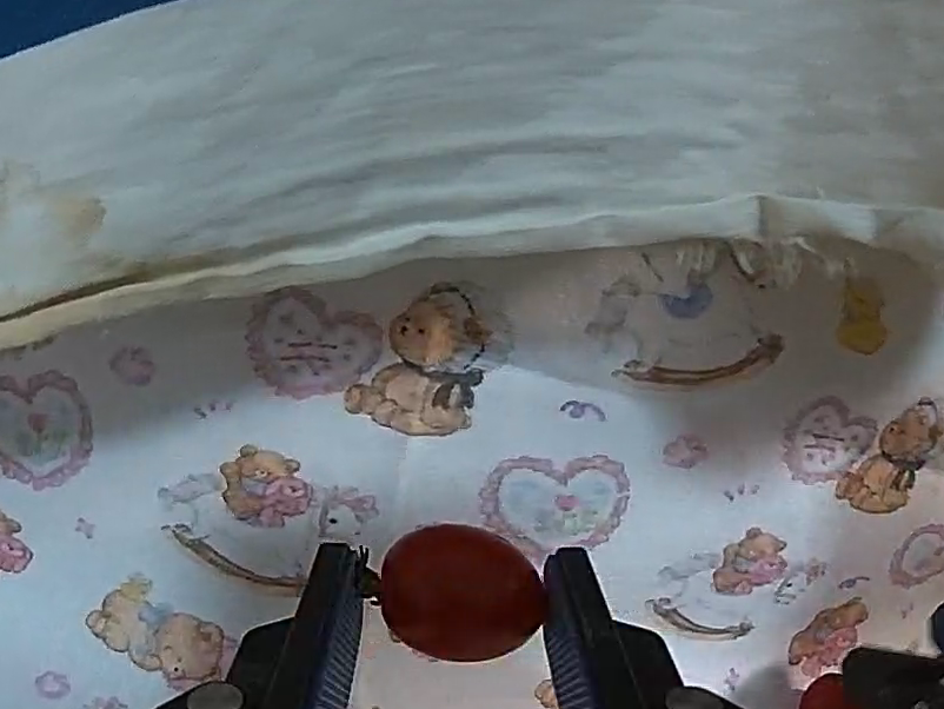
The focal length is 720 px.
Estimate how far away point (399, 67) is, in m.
0.087
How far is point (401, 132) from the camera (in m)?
0.092
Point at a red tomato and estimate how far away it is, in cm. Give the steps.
Position in the image: (463, 594)
Edge pixels: (463, 525), (463, 661)
Apparent size = 661 - 525 = 136 px
Real size ≈ 2.3 cm
Distance from the camera = focal length · real size / apparent size = 720 · 2.3 / 136 = 12.2 cm
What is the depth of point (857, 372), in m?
0.160
